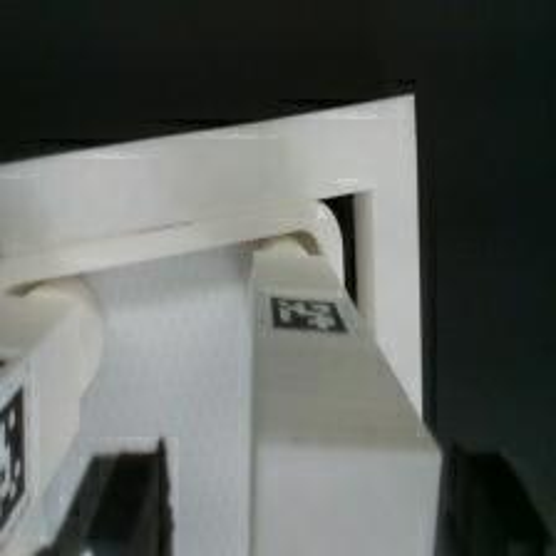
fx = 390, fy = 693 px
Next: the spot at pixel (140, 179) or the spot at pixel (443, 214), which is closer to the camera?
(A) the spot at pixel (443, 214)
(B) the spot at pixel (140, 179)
(B)

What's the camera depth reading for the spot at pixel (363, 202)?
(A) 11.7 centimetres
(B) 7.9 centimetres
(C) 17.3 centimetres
(C)

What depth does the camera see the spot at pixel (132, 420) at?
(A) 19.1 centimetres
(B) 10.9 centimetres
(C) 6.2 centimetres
(A)

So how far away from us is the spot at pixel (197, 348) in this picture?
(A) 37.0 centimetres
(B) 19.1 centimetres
(B)

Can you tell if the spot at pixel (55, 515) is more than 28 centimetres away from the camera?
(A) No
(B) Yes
(A)

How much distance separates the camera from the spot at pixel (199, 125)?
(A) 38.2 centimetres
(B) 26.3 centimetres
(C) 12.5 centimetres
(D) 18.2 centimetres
(D)

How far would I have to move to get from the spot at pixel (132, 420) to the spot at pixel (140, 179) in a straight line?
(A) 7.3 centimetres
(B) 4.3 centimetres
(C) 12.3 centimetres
(A)

